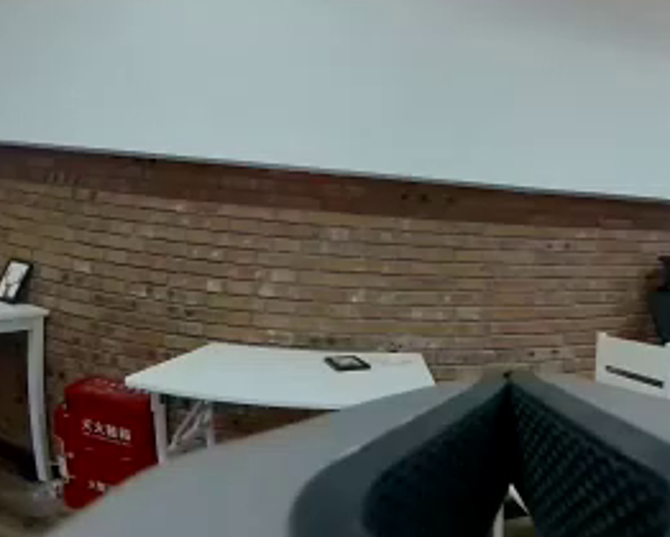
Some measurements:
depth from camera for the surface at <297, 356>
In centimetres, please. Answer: The depth of the surface at <297, 356> is 146.9 centimetres.
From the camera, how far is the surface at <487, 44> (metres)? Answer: The surface at <487, 44> lies at roughly 1.360 metres from the camera.
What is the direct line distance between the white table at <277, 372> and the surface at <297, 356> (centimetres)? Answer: The vector from the white table at <277, 372> to the surface at <297, 356> has a length of 22.2 centimetres.
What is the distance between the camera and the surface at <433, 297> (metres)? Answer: In camera coordinates, the surface at <433, 297> has a depth of 1.525 metres.
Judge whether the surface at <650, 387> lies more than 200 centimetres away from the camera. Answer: no
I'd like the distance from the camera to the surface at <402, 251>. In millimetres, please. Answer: In this image, the depth of the surface at <402, 251> is roughly 1542 millimetres.
